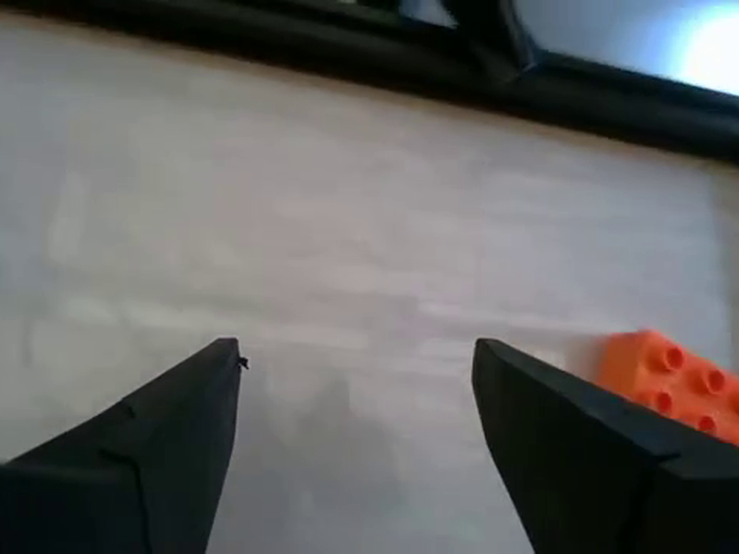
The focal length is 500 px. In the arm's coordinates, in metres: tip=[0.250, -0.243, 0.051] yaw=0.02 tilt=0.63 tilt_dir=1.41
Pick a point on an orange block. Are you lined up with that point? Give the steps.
Orange block: at (698, 391)
Going straight down, the gripper lands at: (319, 375)
Gap right in the image ≈ 0.124 m
Gap up in the image ≈ -0.005 m
Image right, in the arm's axes = (cos(yaw), sin(yaw)) = (cos(0.02), sin(0.02)) = (1.000, 0.020)
Image up, in the arm's axes = (-sin(yaw), cos(yaw)) = (-0.020, 1.000)
Move = gap right × image right + gap up × image up = 0.124 × (1.000, 0.020) + (-0.005) × (-0.020, 1.000) = (0.124, -0.003) m
Goal = tip + move = (0.250, -0.243) + (0.124, -0.003) = (0.374, -0.246) m
Distance to move = √(0.124² + (-0.003)²) = 0.124 m
Lined up (within 0.02 m)? 0.124 ≥ 0.02, so no
